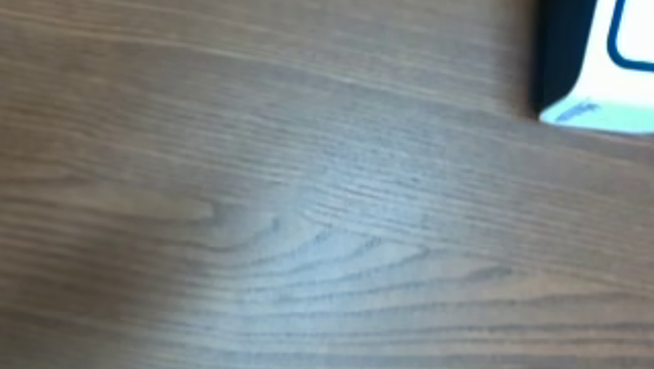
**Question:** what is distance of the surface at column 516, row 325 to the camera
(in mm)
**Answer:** Roughly 422 millimetres

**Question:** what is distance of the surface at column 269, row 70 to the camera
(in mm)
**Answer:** Roughly 397 millimetres

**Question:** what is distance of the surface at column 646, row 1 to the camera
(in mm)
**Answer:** Roughly 369 millimetres

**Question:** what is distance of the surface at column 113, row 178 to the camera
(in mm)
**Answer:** Roughly 374 millimetres

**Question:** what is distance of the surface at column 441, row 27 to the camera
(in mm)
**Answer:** Roughly 422 millimetres

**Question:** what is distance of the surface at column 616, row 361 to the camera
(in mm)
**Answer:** Roughly 90 millimetres

